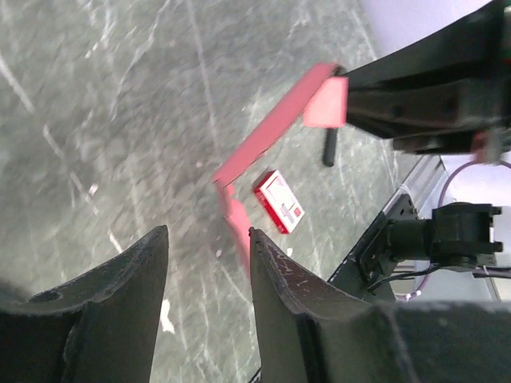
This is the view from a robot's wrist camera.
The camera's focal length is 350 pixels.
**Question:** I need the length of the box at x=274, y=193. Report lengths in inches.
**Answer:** 2.8

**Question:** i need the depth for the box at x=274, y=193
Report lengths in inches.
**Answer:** 15.8

